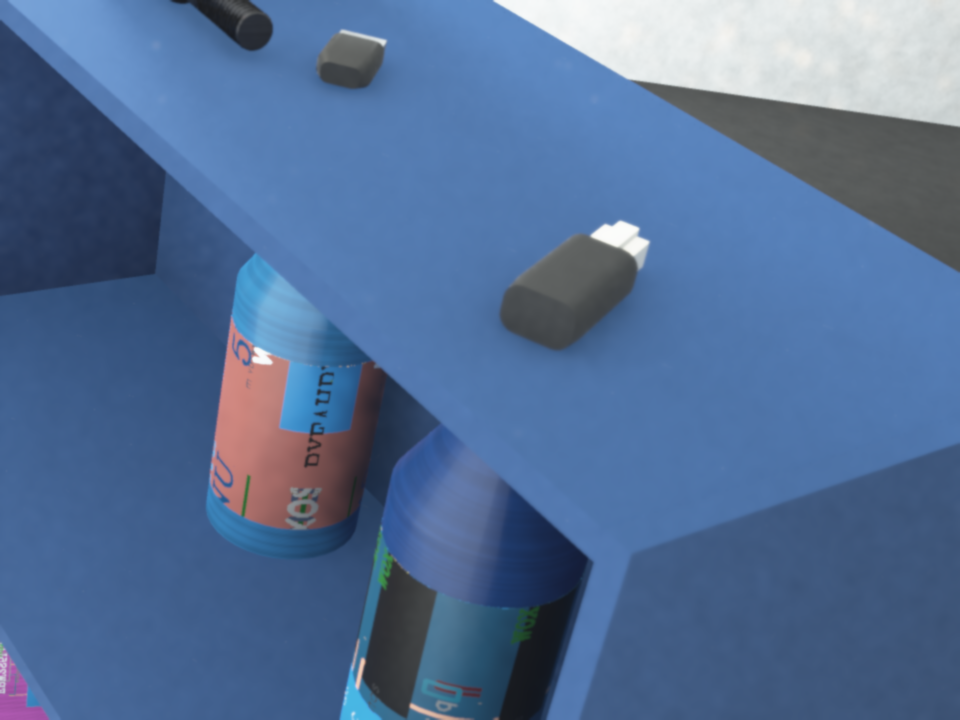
**What is the distance between the camera and pixel x=437, y=297? No need to be exact.**
0.33 m

**Camera-to-plug at x=574, y=286 range? No need to be exact.**
0.32 m

**Is the gap between the camera and the bottle at x=290, y=424 smaller than 0.3 m? Write 1 for yes and 0 for no.**
0

**what's the real distance the bottle at x=290, y=424 to the plug at x=574, y=286
No need to be exact.**
0.26 m

**How far would I have to move to get from pixel x=115, y=244 to pixel x=150, y=55 in a straight line? No need to be exact.**
0.34 m

**Where along the depth axis is pixel x=115, y=244, counting from the camera? No need to be exact.**
0.74 m

